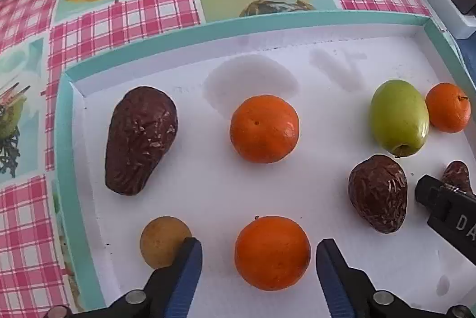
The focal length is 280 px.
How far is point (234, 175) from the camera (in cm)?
15.3
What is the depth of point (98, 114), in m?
0.15
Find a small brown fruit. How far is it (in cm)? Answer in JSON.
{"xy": [162, 236], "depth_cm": 11.9}
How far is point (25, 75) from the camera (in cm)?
15.1
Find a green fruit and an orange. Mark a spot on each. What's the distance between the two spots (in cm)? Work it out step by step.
Green fruit: pixel (398, 110), depth: about 14.3 cm
Orange: pixel (273, 253), depth: about 11.6 cm
Offset across the image: about 10.2 cm
Depth offset = 14.3 - 11.6 = 2.7 cm
Total distance = sqrt(offset across the image^2 + depth offset^2) = sqrt(10.2^2 + 2.7^2) = 10.6 cm
